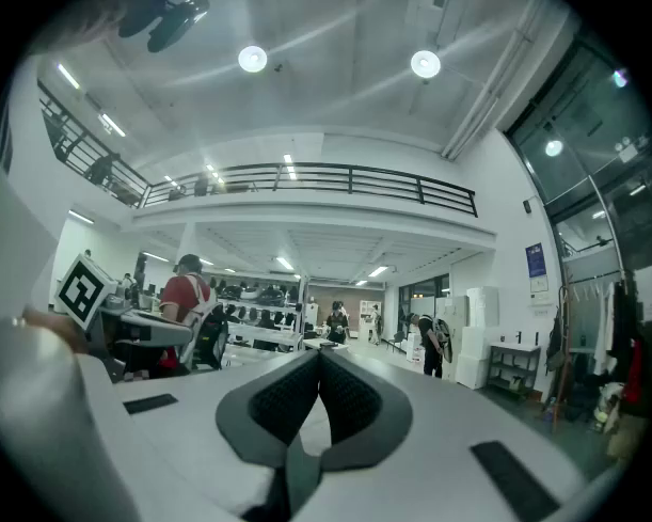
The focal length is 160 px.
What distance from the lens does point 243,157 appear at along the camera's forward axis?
3904 millimetres

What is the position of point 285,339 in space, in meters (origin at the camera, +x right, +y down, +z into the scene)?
(-0.544, 1.060, 1.987)

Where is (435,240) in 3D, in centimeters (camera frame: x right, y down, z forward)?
(178.4, -34.6, 234.5)

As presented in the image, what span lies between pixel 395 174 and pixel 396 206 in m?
1.032

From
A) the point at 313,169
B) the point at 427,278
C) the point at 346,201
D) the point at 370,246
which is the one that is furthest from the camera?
the point at 427,278

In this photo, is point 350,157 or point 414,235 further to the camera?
point 350,157

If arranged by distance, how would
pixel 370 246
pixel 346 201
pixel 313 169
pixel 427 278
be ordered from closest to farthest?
pixel 346 201 < pixel 313 169 < pixel 370 246 < pixel 427 278

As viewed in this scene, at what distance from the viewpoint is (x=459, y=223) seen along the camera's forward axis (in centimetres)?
220.4

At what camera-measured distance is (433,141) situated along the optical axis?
115.06 inches

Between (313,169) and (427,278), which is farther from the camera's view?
(427,278)

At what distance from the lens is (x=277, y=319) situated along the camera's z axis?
8.873 ft

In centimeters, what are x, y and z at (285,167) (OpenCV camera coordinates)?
(-78.1, -184.9, 288.6)

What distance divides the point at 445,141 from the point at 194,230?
5629 millimetres

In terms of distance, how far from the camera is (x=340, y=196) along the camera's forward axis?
227.5 centimetres

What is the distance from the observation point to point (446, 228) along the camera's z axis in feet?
7.411

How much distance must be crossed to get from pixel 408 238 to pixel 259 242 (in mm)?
3340

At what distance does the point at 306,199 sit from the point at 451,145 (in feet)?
12.049

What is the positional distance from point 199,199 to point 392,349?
7346 mm

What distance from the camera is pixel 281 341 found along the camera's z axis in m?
1.961

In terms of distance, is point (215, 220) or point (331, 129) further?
point (331, 129)

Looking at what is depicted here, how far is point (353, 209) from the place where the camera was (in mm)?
2330

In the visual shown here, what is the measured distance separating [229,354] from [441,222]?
3.924 metres

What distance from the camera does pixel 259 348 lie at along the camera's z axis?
2660mm
